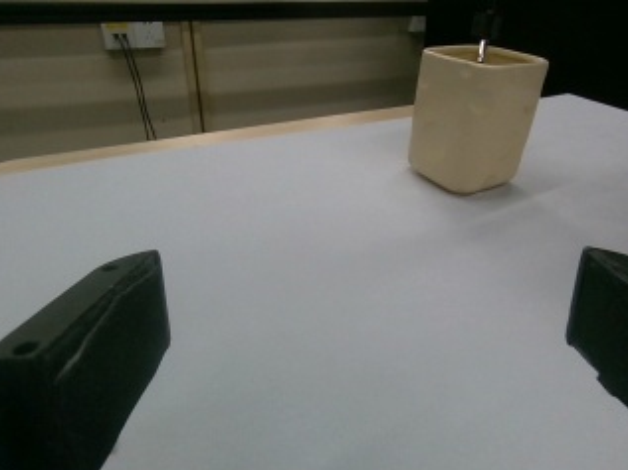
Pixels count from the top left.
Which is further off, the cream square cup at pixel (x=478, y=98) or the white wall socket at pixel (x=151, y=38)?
The white wall socket.
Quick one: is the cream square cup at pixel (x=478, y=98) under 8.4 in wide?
Yep.
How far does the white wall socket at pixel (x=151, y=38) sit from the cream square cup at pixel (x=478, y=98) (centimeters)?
125.7 cm.
